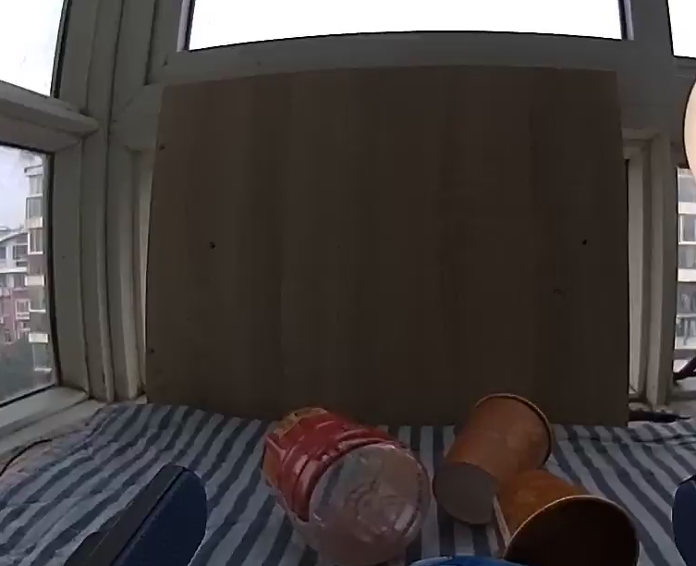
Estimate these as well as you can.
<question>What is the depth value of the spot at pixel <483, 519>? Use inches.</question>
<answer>13.9 in.</answer>
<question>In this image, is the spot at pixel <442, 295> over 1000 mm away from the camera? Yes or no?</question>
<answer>No.</answer>
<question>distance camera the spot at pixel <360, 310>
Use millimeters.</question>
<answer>615 mm.</answer>
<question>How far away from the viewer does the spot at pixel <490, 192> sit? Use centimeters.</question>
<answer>59.6 cm.</answer>
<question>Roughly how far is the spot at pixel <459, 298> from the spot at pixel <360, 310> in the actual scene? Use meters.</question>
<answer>0.107 m.</answer>
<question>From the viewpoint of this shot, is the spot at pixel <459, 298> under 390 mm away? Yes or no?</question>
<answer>No.</answer>
